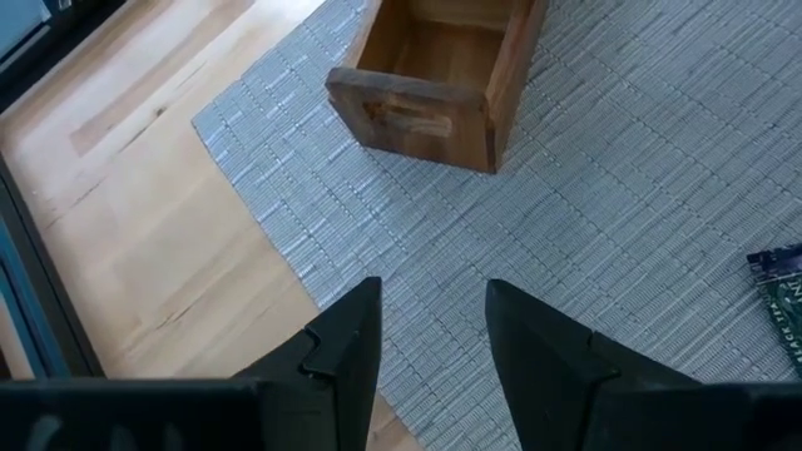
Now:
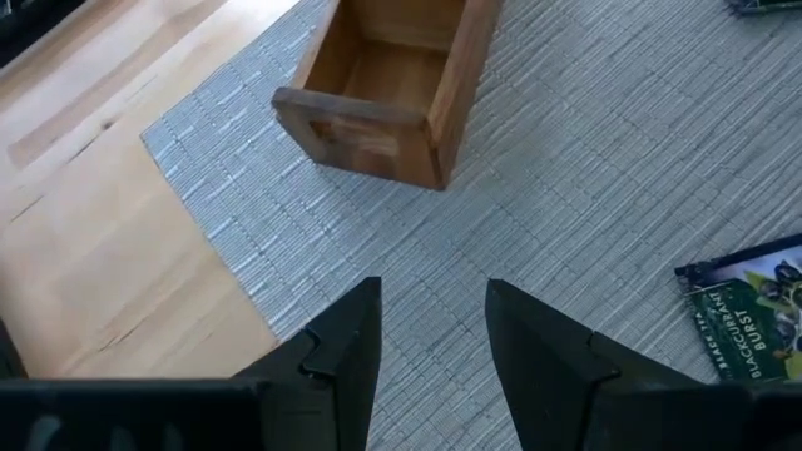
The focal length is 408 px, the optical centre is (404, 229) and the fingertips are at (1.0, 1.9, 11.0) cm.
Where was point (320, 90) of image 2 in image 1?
[374, 70]
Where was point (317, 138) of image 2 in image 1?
[368, 120]
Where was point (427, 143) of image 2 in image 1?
[485, 124]
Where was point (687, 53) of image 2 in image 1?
[763, 24]
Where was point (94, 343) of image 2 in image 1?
[152, 321]
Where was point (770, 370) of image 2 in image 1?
out of view
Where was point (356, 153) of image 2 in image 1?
[407, 135]
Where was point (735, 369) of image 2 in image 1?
out of view
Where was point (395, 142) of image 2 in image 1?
[449, 123]
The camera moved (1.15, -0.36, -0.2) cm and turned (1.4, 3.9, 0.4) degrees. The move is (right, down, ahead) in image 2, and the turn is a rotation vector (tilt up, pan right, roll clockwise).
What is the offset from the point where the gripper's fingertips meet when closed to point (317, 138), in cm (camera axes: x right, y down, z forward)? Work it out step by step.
In image 1: (368, 120)
Lens distortion: small
With the camera's turn undone = (368, 120) rotated by (-1.4, -3.9, -0.4) degrees = (339, 130)
Shift in x = 339 - 317 = 22 px
Pixels from centre = 339 - 404 = -65 px
Depth = (focal length * move right - pixels from centre * move ahead) / shift = (408 * 1.15 - (-65) * (-0.2)) / 22 = (469.2 - 13) / 22 = 456.2 / 22 = 20.7 cm
Right of the camera = (x - centre x) * depth / focal length = (317 - 404) * 20.7 / 408 = -4.4 cm
Down from the camera = (y - centre y) * depth / focal length = (138 - 229) * 20.7 / 408 = -4.6 cm
From the fingertips = (right, down, depth) - fingertips = (-4.4, -4.6, 20.7) - (1.0, 1.9, 11.0) = (-5.4, -6.5, 9.7) cm
Between the fingers? no
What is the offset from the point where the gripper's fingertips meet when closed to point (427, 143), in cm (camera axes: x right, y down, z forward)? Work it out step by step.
In image 1: (485, 124)
Lens distortion: small
With the camera's turn undone = (485, 124) rotated by (-1.4, -3.9, -0.4) degrees = (455, 135)
Shift in x = 455 - 427 = 28 px
Pixels from centre = 455 - 404 = 51 px
Depth = (focal length * move right - pixels from centre * move ahead) / shift = (408 * 1.15 - 51 * (-0.2)) / 28 = (469.2 - (-10.2)) / 28 = 479.4 / 28 = 17.1 cm
Right of the camera = (x - centre x) * depth / focal length = (427 - 404) * 17.1 / 408 = 1.0 cm
Down from the camera = (y - centre y) * depth / focal length = (143 - 229) * 17.1 / 408 = -3.6 cm
From the fingertips = (right, down, depth) - fingertips = (1.0, -3.6, 17.1) - (1.0, 1.9, 11.0) = (0.0, -5.5, 6.1) cm
Between the fingers? no
